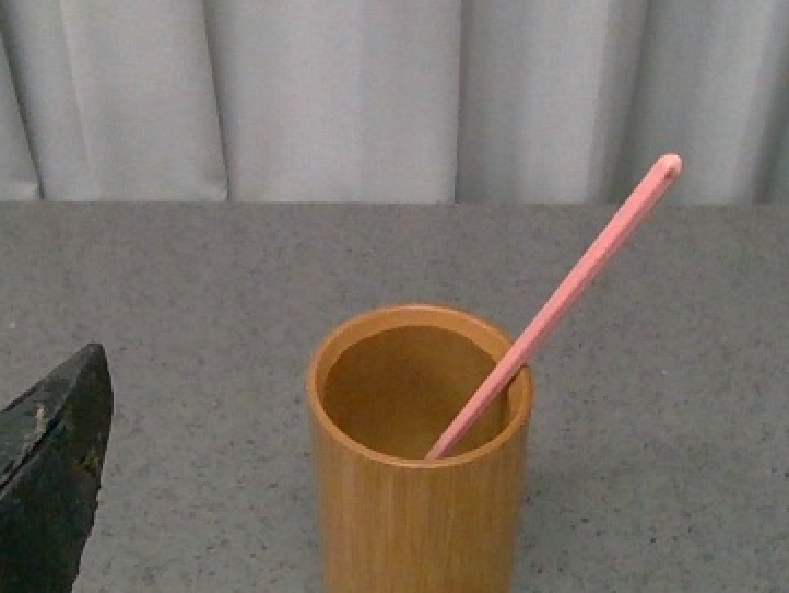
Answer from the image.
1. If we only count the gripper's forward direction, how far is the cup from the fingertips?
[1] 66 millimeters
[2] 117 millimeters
2
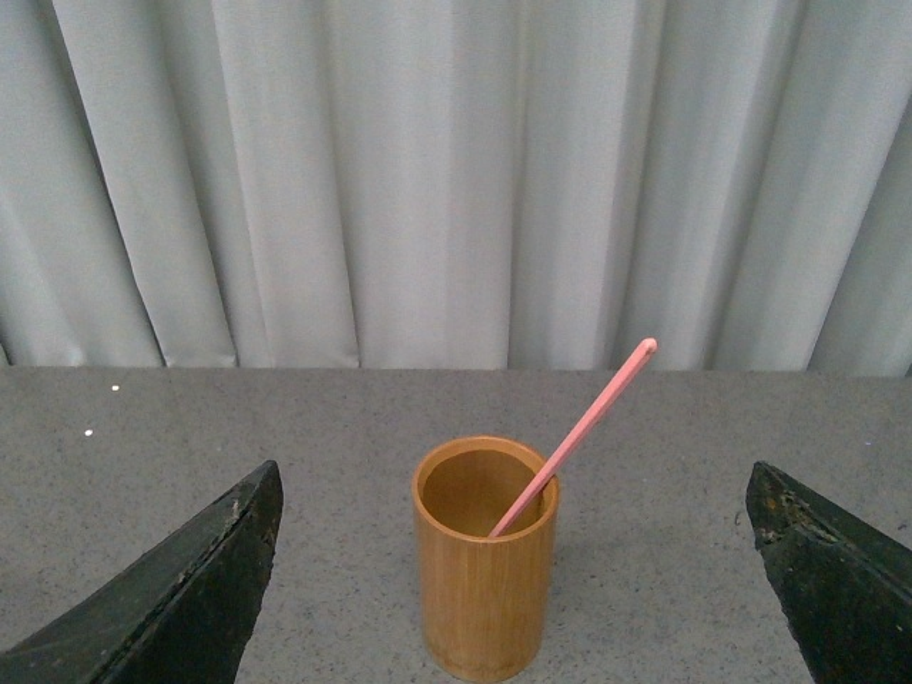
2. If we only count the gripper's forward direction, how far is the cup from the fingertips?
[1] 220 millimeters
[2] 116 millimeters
2
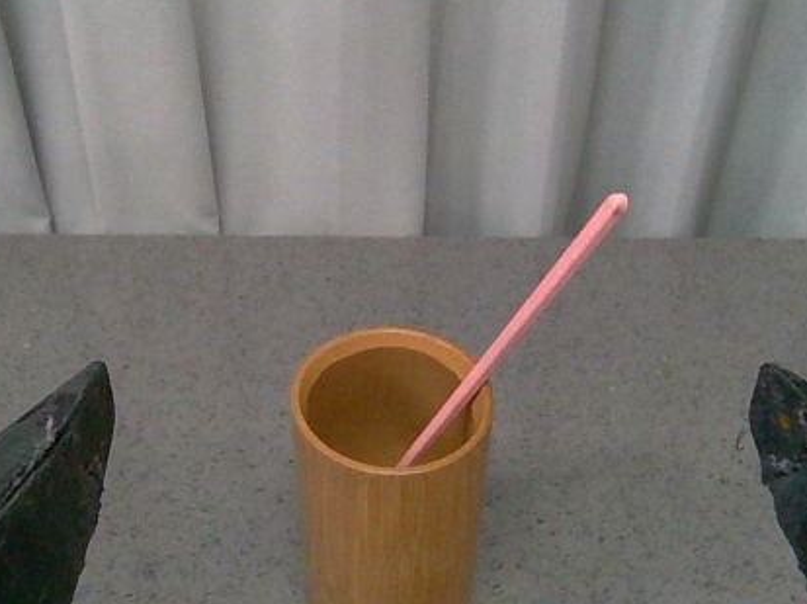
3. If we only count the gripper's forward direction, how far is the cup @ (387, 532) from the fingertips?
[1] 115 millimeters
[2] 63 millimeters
1
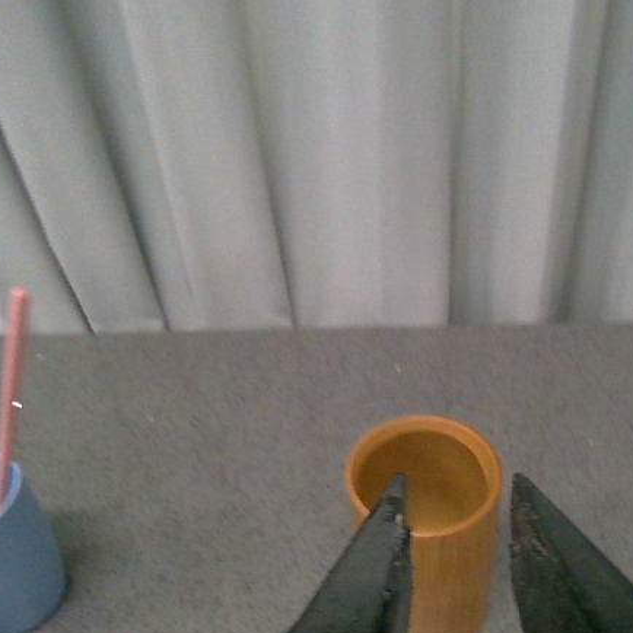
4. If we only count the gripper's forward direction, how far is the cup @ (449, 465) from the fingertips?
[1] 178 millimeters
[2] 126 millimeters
1
